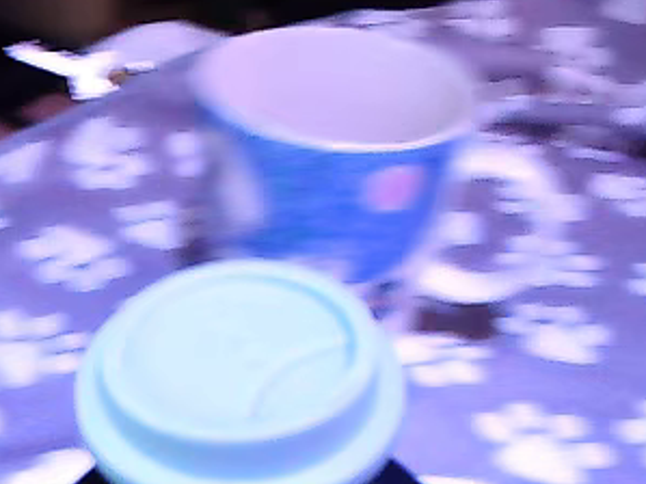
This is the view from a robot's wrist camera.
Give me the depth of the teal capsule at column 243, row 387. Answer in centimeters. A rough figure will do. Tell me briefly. It's about 10 centimetres away.
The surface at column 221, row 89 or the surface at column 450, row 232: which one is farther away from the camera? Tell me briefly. The surface at column 450, row 232 is deeper.
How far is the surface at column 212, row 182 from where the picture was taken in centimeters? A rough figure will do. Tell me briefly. It's roughly 28 centimetres from the lens.
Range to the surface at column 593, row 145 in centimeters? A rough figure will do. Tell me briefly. 44 centimetres or so.
